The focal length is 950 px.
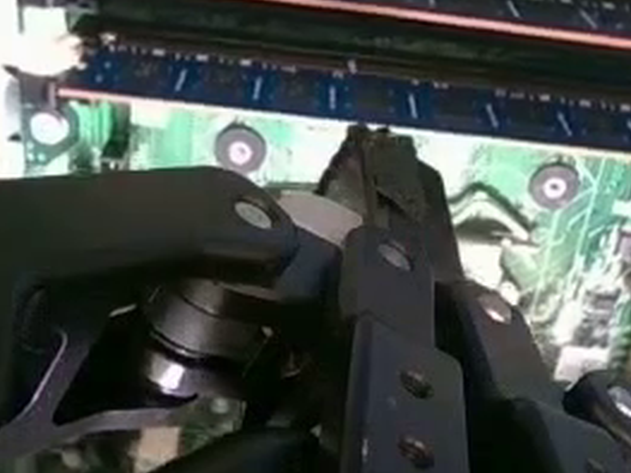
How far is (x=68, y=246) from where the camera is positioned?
8.9 centimetres

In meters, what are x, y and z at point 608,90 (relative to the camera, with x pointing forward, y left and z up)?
(0.201, -0.063, 0.031)

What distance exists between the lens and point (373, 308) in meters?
0.107

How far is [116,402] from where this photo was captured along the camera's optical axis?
0.105 meters

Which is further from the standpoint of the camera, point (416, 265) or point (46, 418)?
point (416, 265)

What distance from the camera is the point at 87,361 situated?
0.344ft

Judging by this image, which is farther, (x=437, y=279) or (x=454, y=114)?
(x=454, y=114)

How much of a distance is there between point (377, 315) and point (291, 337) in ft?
0.040

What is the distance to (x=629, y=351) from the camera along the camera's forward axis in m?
0.243

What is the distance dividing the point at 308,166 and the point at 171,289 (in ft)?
0.399

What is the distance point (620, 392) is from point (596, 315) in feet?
0.436

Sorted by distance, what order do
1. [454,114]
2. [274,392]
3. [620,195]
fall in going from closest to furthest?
[274,392]
[454,114]
[620,195]

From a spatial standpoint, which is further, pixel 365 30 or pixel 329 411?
pixel 365 30

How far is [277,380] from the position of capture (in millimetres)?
110

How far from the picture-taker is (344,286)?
111 millimetres

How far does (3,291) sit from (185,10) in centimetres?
12.7

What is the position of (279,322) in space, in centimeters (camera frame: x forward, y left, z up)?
(11.2, 0.4, -1.0)

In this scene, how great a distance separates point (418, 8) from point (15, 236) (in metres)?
0.108

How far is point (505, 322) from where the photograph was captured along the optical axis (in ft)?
0.403

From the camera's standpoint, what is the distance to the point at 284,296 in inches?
4.39

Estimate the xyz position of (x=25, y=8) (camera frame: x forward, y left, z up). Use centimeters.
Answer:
(19.6, 5.9, 4.7)

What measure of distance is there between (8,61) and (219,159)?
0.175 feet

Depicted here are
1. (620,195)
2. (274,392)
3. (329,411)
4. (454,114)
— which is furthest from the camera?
(620,195)
